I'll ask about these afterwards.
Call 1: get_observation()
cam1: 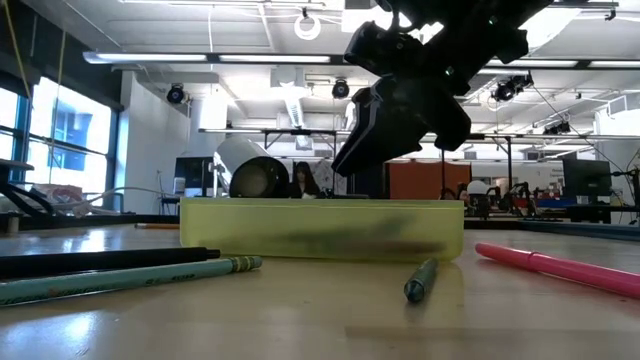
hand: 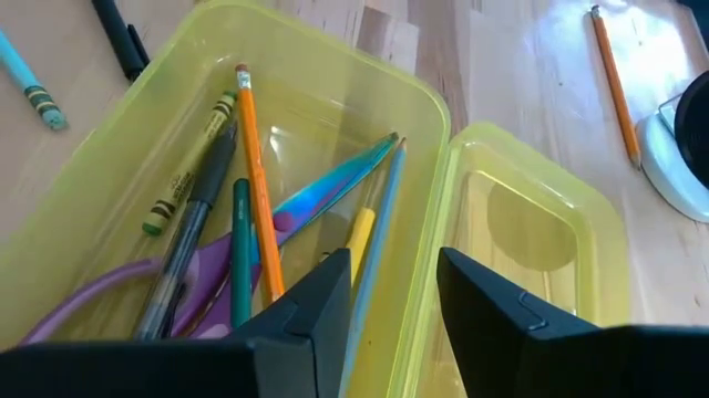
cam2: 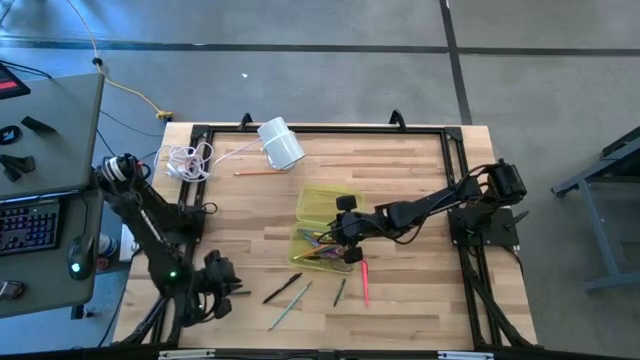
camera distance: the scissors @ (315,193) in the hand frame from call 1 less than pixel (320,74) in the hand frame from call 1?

Yes.

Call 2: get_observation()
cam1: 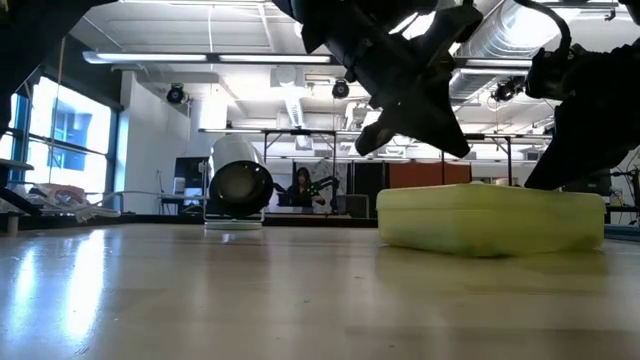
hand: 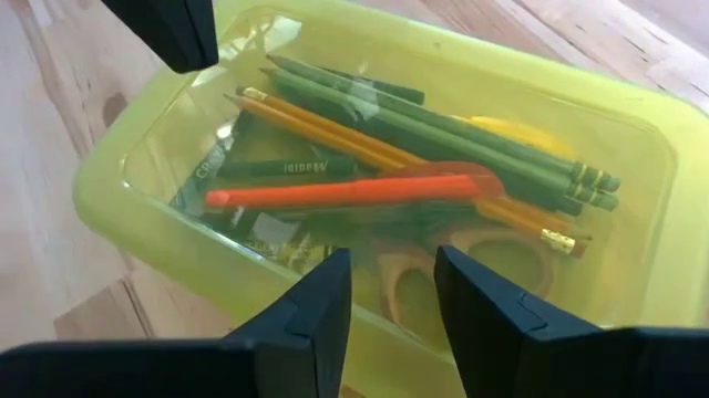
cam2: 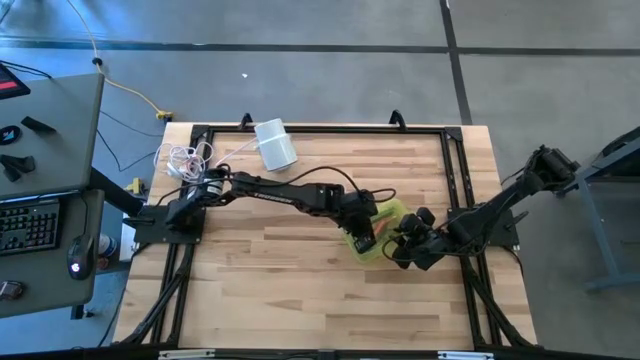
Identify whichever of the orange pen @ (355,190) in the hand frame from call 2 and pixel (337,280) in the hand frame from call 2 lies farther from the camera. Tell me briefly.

The orange pen @ (355,190) in the hand frame from call 2.

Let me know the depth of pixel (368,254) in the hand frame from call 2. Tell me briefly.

About 16.7 cm from the camera.

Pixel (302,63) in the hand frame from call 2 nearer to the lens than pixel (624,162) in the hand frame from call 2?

No.

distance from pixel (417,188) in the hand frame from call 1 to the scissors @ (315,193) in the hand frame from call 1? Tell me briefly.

I get 5.4 cm.

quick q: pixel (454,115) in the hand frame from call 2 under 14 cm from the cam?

No.

